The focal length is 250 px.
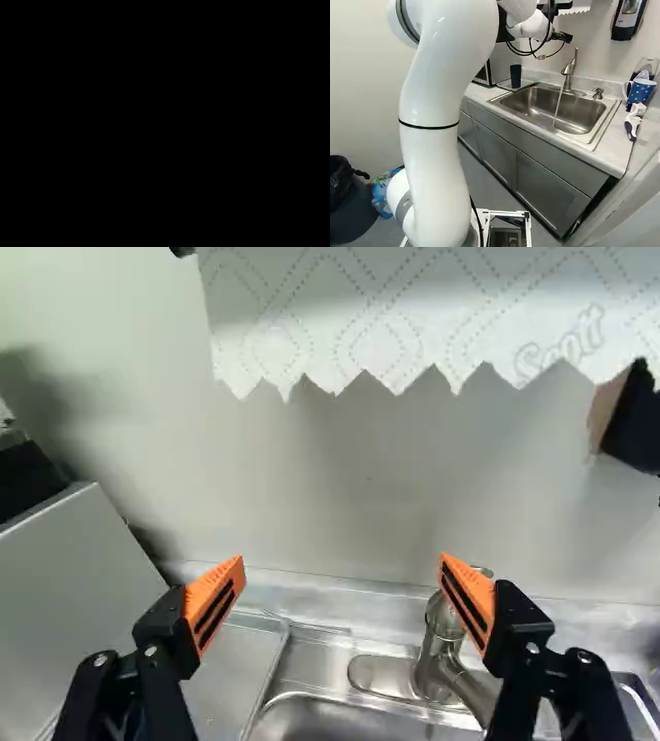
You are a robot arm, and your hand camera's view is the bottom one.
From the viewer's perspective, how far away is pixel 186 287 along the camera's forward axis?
257 mm

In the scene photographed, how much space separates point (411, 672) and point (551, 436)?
37.8 cm

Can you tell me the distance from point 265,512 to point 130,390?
0.251 metres

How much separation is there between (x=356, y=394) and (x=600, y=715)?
290mm

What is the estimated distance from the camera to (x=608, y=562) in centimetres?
32.9

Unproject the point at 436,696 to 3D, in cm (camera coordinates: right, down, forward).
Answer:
(13.8, 27.6, 34.9)

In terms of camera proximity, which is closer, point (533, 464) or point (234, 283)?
point (234, 283)

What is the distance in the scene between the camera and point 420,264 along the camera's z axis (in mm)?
83

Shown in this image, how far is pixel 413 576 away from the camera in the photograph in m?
0.417

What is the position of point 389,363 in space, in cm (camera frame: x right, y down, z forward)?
(1.9, -5.3, 9.2)

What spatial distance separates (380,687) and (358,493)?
0.302 m

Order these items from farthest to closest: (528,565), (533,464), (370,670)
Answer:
1. (370,670)
2. (528,565)
3. (533,464)

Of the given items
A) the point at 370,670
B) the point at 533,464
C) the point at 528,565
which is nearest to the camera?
the point at 533,464

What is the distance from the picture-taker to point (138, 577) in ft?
1.344

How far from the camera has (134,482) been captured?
0.433 m

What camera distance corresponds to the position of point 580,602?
369 millimetres

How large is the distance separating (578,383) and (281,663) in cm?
54.9

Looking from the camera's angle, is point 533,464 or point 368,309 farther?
point 533,464

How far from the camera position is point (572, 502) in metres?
0.294

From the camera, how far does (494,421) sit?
0.869 ft

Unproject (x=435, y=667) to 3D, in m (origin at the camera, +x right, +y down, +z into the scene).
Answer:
(0.121, 0.207, 0.310)

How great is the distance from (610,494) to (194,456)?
0.549m

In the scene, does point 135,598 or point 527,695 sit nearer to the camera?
point 527,695
